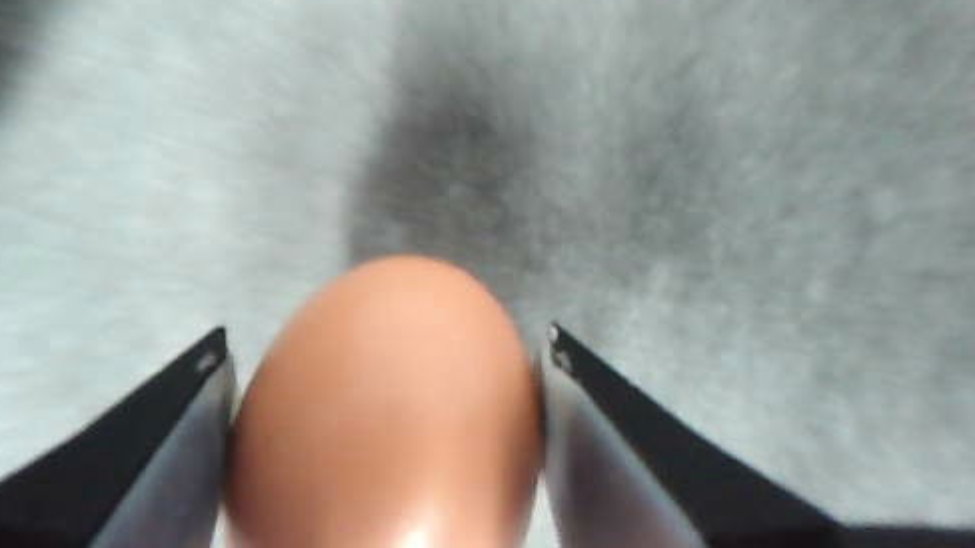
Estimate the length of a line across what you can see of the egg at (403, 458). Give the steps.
Real size ≈ 3.9 cm
Endpoints: (230, 458), (540, 458)
Size in the image = 540 - 230 = 310 px
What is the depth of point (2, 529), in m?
0.064
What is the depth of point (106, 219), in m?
0.173
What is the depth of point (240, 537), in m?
0.109
